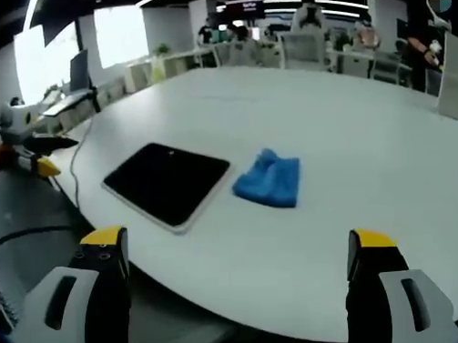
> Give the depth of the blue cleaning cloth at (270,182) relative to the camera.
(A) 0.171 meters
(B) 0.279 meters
(B)
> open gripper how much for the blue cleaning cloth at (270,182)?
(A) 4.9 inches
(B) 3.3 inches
(B)
